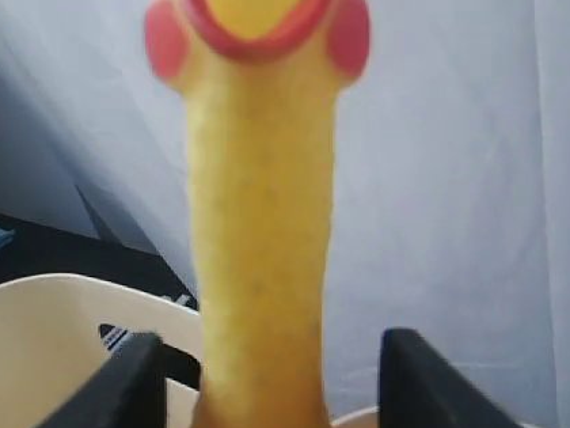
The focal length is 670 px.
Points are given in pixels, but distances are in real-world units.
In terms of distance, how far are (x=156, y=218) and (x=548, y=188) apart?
39.3 cm

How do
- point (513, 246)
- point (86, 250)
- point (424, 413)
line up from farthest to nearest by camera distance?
point (86, 250) → point (513, 246) → point (424, 413)

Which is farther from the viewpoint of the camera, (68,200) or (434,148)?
(68,200)

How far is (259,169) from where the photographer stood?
0.299 ft

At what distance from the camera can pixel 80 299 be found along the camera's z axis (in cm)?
34.6

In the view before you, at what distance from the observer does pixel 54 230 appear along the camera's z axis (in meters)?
1.140

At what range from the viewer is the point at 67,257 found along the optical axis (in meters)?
1.051

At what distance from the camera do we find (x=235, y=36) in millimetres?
85

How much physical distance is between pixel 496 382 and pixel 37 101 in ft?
2.030

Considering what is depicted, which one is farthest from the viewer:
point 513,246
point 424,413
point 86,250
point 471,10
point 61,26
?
point 86,250

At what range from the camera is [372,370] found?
1.838 ft

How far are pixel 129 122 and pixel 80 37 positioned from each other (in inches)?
3.15

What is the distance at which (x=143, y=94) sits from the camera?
53.3 centimetres

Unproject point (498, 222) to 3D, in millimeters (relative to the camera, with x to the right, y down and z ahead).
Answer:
(127, 5, 401)

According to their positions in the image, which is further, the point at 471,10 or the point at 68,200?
the point at 68,200

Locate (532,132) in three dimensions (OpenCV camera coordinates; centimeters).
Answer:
(12.9, -4.3, 35.2)

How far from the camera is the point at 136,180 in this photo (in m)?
0.632

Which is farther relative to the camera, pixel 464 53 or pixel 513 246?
pixel 513 246

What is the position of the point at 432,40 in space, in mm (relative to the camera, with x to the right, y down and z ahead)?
(77, -92, 353)

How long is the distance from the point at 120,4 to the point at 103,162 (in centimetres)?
20.9

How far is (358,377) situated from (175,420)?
263 millimetres

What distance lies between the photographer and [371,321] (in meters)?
0.525

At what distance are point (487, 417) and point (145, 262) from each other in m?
0.933
